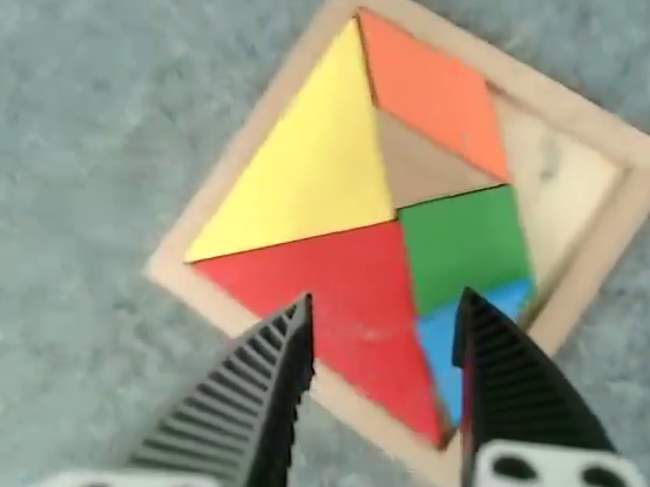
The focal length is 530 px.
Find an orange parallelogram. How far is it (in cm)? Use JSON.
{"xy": [427, 87], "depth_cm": 16.2}
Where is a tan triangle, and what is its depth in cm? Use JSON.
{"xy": [415, 168], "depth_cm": 15.9}
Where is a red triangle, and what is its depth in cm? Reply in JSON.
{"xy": [346, 309], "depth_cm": 15.8}
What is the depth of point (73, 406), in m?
0.172
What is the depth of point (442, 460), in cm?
15.7
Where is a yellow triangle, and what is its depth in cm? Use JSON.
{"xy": [311, 163], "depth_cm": 16.1}
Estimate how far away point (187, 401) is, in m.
0.088
